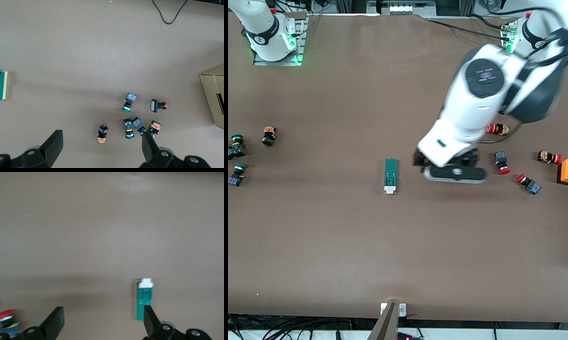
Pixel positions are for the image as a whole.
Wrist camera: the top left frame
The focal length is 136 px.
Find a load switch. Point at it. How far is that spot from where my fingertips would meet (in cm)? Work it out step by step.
Where the fingertips would meet: at (103, 133), depth ≈ 16.4 cm
Load switch: at (3, 85), depth ≈ 55.4 cm
Ahead = object depth − fingertip depth = 55.4 − 16.4 = 39.0 cm
Right of the fingertips ≈ -44.2 cm
Down from the fingertips ≈ -5.4 cm
Total distance = √(ahead² + right² + down²) = √(39.0² + (-44.2)² + (-5.4)²) = 59.2 cm
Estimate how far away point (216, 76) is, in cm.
47.7
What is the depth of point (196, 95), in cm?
58.2
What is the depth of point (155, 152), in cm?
11.2
